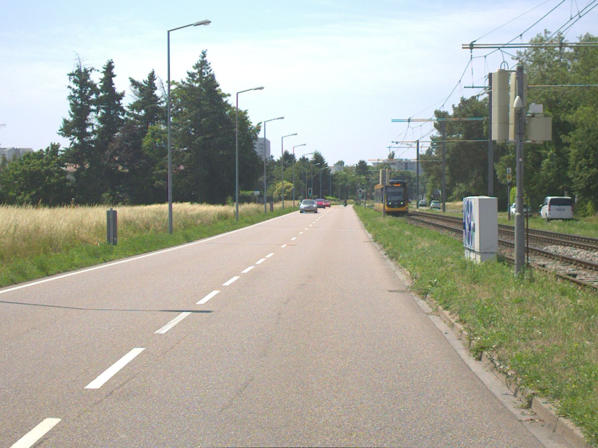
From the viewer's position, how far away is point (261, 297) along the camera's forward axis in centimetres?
2066

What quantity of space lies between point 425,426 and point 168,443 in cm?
186

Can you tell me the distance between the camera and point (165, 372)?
456 inches

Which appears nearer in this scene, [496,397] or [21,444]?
[21,444]

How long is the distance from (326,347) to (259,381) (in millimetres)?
2712

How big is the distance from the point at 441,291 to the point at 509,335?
298 inches

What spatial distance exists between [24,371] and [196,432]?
3.44 metres

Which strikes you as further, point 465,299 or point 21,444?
point 465,299

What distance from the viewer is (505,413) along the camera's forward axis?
9444 millimetres

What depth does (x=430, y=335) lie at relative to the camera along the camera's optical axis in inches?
597

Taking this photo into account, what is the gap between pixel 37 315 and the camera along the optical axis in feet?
56.5

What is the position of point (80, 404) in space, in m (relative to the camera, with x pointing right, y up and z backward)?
(-1.66, -1.36, -9.75)

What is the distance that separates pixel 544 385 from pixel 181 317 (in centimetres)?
788

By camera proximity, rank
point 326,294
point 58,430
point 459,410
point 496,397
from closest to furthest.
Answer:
point 58,430, point 459,410, point 496,397, point 326,294

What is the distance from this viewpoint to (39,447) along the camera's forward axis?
26.1 feet

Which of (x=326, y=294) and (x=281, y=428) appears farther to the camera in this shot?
(x=326, y=294)

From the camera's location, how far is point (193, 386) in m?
10.8

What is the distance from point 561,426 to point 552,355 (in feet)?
8.67

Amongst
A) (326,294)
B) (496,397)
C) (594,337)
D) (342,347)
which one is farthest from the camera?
(326,294)

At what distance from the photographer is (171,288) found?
74.9 feet

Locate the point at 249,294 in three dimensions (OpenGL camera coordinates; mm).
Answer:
(-830, -1170, -21250)

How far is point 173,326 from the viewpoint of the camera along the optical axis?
15791 mm

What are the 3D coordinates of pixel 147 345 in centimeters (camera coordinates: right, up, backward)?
(-163, -130, -1379)
